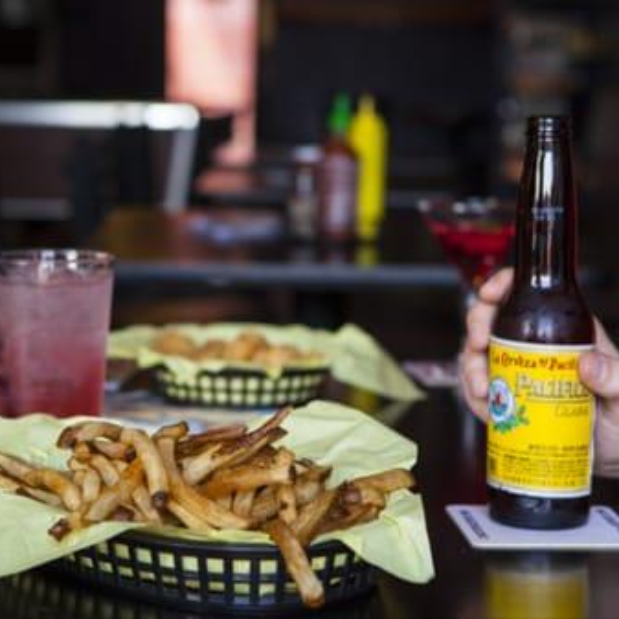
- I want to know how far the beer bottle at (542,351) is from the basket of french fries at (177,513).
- 0.24 metres
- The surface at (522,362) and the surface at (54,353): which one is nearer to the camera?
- the surface at (522,362)
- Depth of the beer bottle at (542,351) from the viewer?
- 1.24 metres
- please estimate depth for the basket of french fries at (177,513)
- 1.13 metres
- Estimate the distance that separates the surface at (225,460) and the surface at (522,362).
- 0.19 metres
